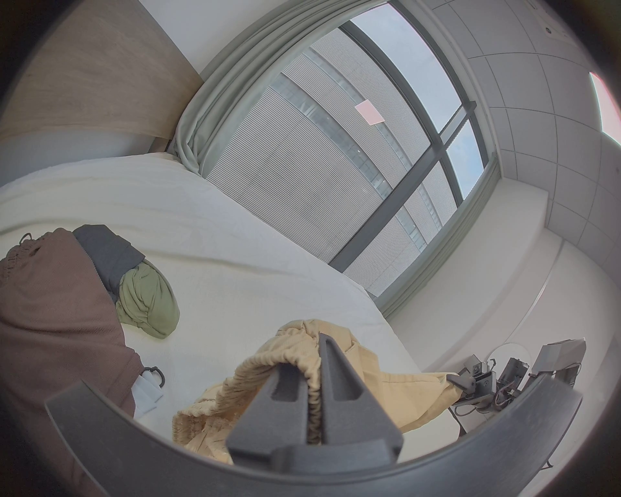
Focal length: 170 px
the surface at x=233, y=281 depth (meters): 0.438
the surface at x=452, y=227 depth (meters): 1.528
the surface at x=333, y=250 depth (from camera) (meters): 1.545
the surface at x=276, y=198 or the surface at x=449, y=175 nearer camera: surface at x=276, y=198
